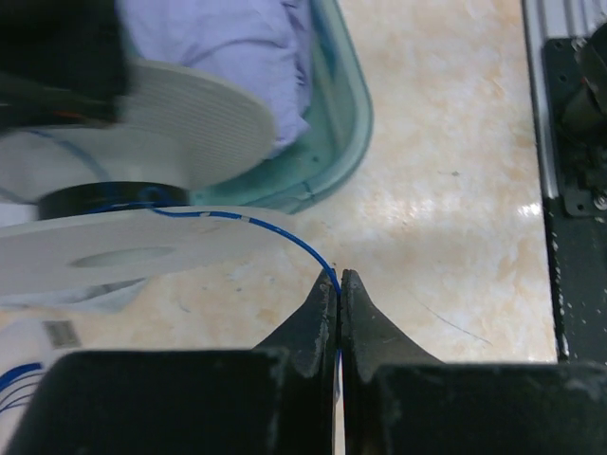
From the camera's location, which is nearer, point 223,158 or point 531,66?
point 223,158

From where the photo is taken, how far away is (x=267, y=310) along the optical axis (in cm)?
40.9

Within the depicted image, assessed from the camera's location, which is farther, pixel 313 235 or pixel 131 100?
pixel 313 235

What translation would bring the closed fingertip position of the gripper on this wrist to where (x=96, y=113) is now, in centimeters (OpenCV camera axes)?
(-8.0, -5.6, -1.2)

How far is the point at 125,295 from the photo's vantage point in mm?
417

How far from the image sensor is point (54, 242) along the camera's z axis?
0.16m

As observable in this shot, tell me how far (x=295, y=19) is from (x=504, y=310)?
1.171ft

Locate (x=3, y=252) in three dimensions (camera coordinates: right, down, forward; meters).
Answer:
(-0.111, 0.009, 0.161)

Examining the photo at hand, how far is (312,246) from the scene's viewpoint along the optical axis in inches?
16.22

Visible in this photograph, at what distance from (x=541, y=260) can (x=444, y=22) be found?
28.4 cm

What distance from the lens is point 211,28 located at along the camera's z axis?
37.2 cm

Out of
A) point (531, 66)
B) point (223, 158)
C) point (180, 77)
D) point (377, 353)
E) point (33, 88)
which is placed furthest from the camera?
point (531, 66)

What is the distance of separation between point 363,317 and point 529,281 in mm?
351

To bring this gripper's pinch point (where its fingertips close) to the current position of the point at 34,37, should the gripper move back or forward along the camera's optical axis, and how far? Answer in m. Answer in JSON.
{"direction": "back", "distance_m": 0.032}

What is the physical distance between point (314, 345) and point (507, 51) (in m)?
0.47

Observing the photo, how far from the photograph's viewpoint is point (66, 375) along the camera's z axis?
1.37 inches

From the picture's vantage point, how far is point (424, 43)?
44.8 cm

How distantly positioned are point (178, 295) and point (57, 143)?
0.25 m

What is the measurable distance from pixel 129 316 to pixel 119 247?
26.6 centimetres

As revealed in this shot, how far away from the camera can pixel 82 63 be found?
0.13m

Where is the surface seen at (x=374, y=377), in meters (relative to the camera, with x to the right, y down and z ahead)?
(0.007, 0.015, 0.039)

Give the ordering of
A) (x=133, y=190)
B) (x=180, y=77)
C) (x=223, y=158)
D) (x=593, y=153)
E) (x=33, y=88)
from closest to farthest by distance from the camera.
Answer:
(x=33, y=88) → (x=180, y=77) → (x=133, y=190) → (x=223, y=158) → (x=593, y=153)

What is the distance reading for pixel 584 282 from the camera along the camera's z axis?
0.37 m

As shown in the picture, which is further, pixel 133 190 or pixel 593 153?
pixel 593 153

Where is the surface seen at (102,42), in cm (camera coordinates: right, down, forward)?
(-6.4, -6.0, 13.8)

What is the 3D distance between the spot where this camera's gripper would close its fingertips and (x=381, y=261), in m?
0.27

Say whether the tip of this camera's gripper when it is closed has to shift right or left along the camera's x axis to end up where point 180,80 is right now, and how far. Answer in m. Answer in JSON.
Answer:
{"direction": "left", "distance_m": 0.066}
